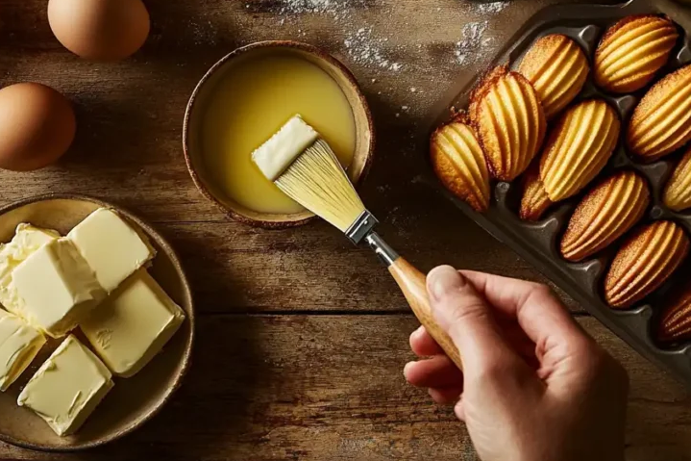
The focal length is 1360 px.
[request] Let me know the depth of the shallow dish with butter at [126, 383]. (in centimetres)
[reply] 72.9 cm
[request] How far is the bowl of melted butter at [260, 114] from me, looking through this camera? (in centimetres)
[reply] 72.2 cm
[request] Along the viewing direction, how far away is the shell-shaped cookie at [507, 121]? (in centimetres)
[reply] 68.5 cm
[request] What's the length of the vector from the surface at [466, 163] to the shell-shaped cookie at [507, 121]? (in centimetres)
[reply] 3.0 cm
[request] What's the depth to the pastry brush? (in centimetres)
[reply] 69.5 cm
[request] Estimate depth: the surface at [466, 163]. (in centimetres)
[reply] 69.2 cm
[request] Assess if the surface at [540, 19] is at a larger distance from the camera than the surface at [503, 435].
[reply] yes
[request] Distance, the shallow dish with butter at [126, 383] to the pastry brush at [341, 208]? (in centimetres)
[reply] 15.2 cm
